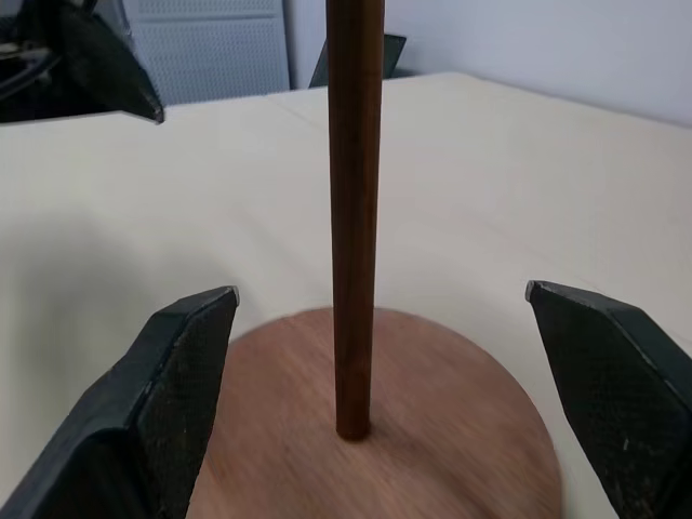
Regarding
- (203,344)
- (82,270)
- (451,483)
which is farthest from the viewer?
(82,270)

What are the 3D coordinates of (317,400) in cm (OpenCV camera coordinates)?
(-0.9, 5.5, 16.5)

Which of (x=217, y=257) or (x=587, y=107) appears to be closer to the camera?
(x=217, y=257)

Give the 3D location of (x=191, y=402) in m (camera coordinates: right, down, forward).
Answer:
(-0.025, 0.024, 0.072)

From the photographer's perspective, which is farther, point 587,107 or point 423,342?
point 587,107

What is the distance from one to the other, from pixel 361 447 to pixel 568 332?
0.294 ft

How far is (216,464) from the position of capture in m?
0.14

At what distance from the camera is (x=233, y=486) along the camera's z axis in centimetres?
13.7

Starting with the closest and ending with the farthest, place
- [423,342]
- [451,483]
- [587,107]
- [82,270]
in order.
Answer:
[451,483], [423,342], [82,270], [587,107]

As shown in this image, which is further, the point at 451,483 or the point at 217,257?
the point at 217,257

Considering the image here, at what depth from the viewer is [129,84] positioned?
6.40 inches

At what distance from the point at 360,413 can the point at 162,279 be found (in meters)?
0.16

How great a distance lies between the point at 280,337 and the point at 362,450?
0.224ft

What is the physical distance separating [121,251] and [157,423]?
25.7 centimetres

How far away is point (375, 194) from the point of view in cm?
10.6

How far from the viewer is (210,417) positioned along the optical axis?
8.1cm

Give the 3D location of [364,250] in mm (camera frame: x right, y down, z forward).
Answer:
(6, -2, 111)

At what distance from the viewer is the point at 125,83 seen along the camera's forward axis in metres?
0.16

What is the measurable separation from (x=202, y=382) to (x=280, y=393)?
97 millimetres

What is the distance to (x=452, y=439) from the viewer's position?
14.9 centimetres

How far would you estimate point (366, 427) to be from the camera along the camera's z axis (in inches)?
5.94

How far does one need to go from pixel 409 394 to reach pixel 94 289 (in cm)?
19.3

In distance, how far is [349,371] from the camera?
136 millimetres
